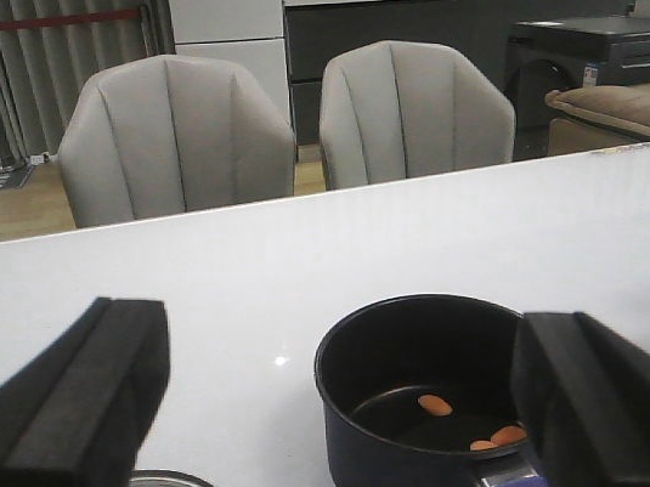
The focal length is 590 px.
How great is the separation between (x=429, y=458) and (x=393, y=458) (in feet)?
0.073

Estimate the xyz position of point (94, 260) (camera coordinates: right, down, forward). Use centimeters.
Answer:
(-29.2, 2.1, 77.1)

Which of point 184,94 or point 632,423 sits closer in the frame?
point 632,423

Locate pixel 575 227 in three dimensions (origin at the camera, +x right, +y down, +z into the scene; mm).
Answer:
(331, -21, 782)

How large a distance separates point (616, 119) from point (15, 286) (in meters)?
1.544

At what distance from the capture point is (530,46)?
2.224m

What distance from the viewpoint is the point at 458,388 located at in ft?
1.620

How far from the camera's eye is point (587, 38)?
1.947 m

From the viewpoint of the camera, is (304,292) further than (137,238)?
No

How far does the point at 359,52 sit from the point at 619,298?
942 mm

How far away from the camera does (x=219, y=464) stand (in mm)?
453

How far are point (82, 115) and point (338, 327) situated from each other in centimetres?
96.3

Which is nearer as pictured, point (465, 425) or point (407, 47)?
point (465, 425)

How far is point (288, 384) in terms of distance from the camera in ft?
1.728

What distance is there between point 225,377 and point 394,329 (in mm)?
165

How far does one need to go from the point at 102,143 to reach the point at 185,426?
883 millimetres

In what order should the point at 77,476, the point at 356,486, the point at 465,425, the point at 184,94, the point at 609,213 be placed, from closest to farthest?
the point at 77,476
the point at 356,486
the point at 465,425
the point at 609,213
the point at 184,94

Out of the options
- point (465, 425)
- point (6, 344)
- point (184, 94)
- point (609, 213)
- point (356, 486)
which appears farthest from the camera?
point (184, 94)

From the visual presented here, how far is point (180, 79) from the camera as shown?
1.310 metres

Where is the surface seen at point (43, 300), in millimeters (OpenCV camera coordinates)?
(-315, 63, 687)

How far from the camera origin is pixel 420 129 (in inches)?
55.85

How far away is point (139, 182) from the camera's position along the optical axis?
1298mm

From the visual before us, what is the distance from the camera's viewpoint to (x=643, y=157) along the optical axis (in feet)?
3.350
